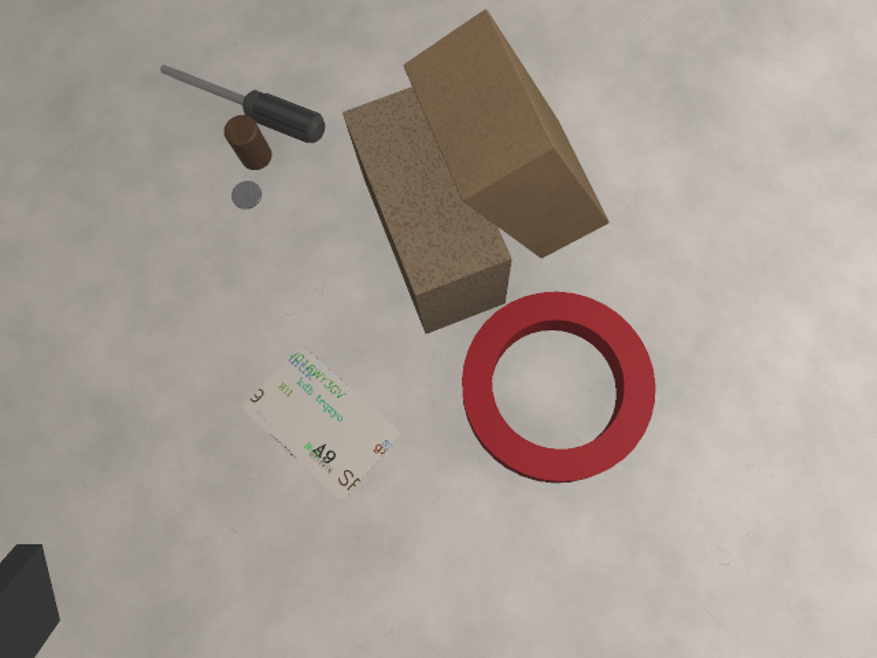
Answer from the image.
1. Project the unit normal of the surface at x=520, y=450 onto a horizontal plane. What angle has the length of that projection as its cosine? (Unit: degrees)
90
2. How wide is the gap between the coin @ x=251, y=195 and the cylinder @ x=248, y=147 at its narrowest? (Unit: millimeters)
9
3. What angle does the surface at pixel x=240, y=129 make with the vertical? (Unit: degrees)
90
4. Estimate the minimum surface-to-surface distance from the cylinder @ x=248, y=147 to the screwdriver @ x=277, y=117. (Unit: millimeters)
9
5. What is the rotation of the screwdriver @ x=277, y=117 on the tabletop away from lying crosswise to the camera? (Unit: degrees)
25
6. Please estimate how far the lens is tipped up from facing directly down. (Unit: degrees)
16
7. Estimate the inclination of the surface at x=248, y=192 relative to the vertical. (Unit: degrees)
90
